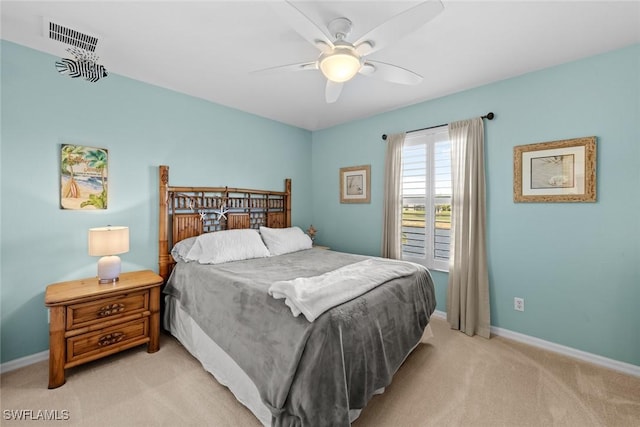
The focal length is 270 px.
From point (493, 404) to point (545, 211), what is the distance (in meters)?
1.77

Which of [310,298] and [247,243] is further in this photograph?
[247,243]

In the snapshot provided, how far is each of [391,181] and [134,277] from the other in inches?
119

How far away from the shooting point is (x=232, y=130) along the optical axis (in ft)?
11.7

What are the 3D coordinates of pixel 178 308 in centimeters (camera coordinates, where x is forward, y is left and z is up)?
(263, 137, -92)

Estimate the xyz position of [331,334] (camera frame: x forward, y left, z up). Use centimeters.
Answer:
(145, -6, -65)

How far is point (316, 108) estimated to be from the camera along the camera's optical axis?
3562mm

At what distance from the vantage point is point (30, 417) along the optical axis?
1.71 metres

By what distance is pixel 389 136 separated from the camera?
141 inches

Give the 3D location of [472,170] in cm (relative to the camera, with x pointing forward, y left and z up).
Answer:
(288, -162, 46)

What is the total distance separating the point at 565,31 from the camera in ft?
6.54

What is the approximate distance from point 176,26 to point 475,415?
3333 millimetres

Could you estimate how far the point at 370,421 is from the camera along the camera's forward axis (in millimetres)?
1686

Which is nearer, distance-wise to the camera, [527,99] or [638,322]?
[638,322]

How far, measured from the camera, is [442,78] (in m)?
2.72

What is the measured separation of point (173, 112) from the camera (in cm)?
304

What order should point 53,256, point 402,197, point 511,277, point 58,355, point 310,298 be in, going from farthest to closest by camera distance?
point 402,197 > point 511,277 > point 53,256 > point 58,355 > point 310,298

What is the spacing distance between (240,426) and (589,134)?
352cm

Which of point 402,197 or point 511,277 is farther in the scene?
point 402,197

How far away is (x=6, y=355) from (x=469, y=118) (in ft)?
15.5

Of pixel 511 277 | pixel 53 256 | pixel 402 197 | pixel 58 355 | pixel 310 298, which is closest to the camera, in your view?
pixel 310 298

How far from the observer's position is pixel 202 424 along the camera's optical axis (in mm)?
1671

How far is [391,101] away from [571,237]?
228cm
